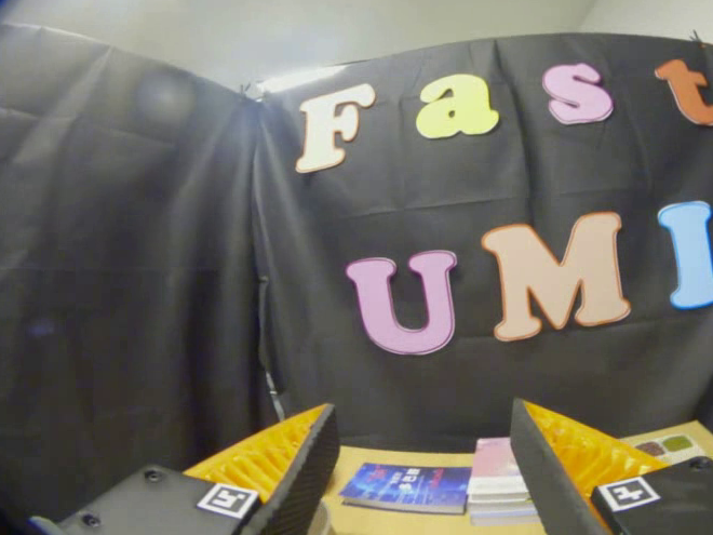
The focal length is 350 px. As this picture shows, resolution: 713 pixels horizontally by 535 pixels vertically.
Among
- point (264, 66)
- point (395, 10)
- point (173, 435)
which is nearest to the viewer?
point (173, 435)

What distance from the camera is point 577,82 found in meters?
0.735

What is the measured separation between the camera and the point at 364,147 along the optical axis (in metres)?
1.006

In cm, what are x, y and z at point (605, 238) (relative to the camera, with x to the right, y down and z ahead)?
(60.6, -8.7, 71.5)

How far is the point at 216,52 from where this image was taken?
3.291 feet

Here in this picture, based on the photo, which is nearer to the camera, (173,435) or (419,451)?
(173,435)

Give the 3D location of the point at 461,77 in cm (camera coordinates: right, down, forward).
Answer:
(28.1, -65.7, 88.3)

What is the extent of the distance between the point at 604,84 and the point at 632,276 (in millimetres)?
644

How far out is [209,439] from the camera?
2.805ft

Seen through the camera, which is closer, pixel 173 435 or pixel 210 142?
pixel 173 435

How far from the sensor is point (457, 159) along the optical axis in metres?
0.883

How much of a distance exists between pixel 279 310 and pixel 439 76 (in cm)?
96.2

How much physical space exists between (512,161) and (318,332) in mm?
781

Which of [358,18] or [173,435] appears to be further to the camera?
[358,18]

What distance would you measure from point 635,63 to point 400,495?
1462 mm

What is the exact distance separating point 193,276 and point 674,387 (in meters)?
1.362

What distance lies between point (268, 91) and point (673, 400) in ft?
5.846

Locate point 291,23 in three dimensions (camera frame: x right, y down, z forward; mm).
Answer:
(-283, -941, 918)

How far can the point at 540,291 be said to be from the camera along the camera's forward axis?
2.574 ft

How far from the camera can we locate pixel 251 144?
1.136m

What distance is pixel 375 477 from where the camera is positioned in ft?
2.135

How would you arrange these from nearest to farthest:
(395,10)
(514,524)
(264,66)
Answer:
(514,524)
(395,10)
(264,66)

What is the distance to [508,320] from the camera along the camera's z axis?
0.818 meters
